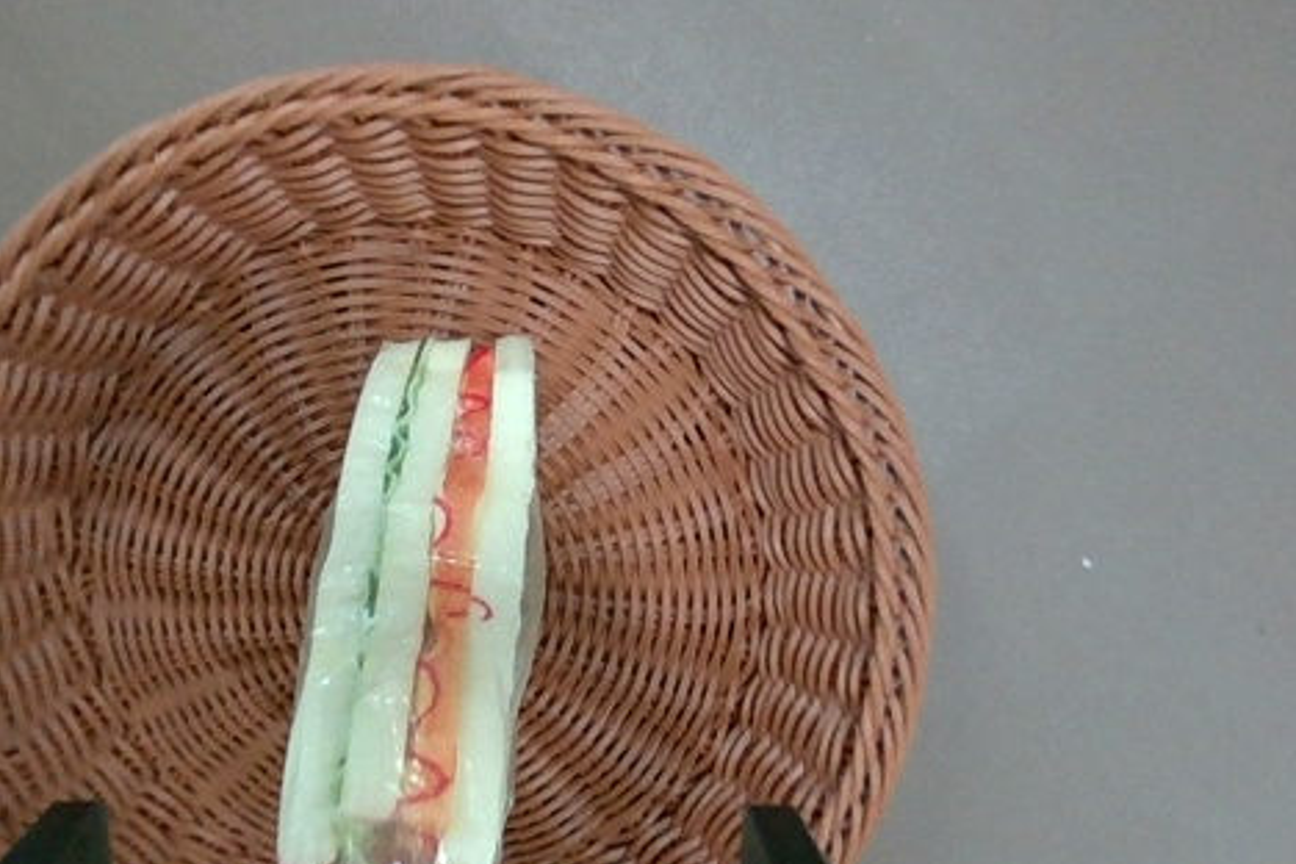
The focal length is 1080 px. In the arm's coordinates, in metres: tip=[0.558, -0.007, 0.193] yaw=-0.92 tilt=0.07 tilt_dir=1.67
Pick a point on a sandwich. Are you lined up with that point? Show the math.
Sandwich: at (419, 630)
Where the gripper would land: (481, 658)
Gap right in the picture ≈ -0.014 m
Gap up in the picture ≈ 0.006 m
Picture right, in the arm's axes = (cos(yaw), sin(yaw)) = (cos(-0.92), sin(-0.92)) = (0.606, -0.796)
Picture up, in the arm's axes = (-sin(yaw), cos(yaw)) = (0.796, 0.606)
Move = gap right * picture right + gap up * picture up = -0.014 * (0.606, -0.796) + 0.006 * (0.796, 0.606) = (-0.004, 0.015) m
New position = tip + move = (0.558, -0.007) + (-0.004, 0.015) = (0.554, 0.008) m
Distance to move = sqrt((-0.004)^2 + 0.015^2) = 0.016 m
Lined up (within 0.02 m)? 0.016 < 0.02, so yes
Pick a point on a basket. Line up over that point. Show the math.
Basket: at (37, 380)
Where the gripper would land: (481, 658)
Gap right in the picture ≈ -0.134 m
Gap up in the picture ≈ 0.062 m
Picture right, in the arm's axes = (cos(yaw), sin(yaw)) = (cos(-0.92), sin(-0.92)) = (0.606, -0.796)
Picture up, in the arm's axes = (-sin(yaw), cos(yaw)) = (0.796, 0.606)
Move = gap right * picture right + gap up * picture up = -0.134 * (0.606, -0.796) + 0.062 * (0.796, 0.606) = (-0.032, 0.144) m
New position = tip + move = (0.558, -0.007) + (-0.032, 0.144) = (0.526, 0.137) m
Distance to move = sqrt((-0.032)^2 + 0.144^2) = 0.148 m
Lined up already (within 0.02 m)? 0.148 >= 0.02, so no
